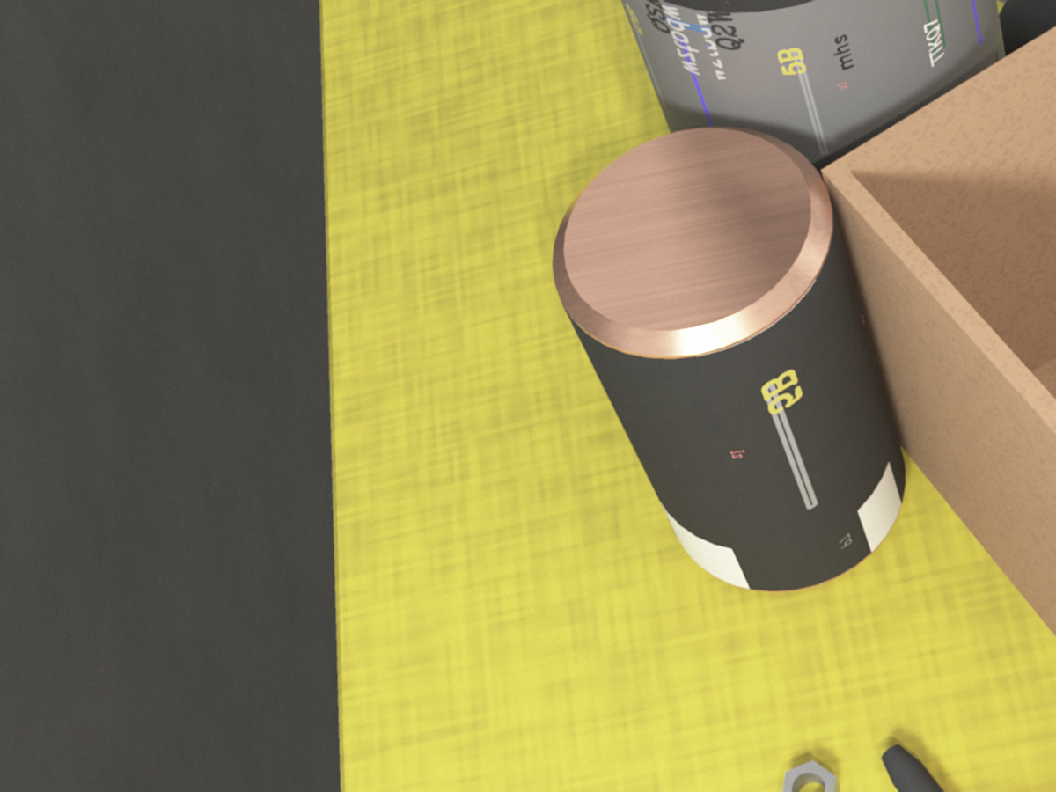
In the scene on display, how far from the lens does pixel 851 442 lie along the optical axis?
1.559 ft

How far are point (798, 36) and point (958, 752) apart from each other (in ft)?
0.600

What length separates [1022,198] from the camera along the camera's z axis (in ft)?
1.555

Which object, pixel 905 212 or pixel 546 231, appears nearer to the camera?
pixel 905 212

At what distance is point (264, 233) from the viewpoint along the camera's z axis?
1.103 meters

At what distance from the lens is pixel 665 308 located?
43.0 centimetres

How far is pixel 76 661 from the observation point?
74.8cm

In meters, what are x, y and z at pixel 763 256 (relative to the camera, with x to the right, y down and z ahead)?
(0.052, -0.031, 0.429)

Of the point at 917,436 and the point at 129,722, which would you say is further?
the point at 129,722

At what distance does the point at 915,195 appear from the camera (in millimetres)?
454

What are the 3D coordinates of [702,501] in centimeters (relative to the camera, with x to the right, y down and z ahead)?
(4.4, 2.6, 48.3)

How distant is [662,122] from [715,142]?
17.8 cm

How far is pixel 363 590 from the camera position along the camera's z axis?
0.563 m

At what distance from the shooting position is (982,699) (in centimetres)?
48.7

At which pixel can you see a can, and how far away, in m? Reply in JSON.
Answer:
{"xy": [736, 354], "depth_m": 0.427}

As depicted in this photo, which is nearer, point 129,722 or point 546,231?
point 546,231

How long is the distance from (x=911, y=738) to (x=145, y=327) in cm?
50.8

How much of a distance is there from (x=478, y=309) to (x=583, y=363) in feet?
0.145
